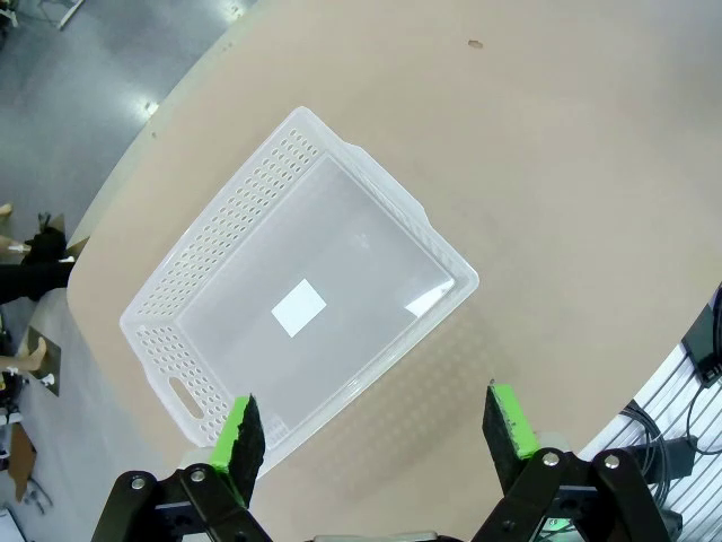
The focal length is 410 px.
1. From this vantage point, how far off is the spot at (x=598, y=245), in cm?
32.8 cm.
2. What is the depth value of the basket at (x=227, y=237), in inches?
15.6 in.
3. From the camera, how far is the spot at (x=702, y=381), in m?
0.394 m.
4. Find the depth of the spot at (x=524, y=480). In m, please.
0.080 m.
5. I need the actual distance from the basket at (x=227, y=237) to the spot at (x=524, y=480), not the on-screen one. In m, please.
0.370 m.
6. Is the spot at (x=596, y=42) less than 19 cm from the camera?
No.
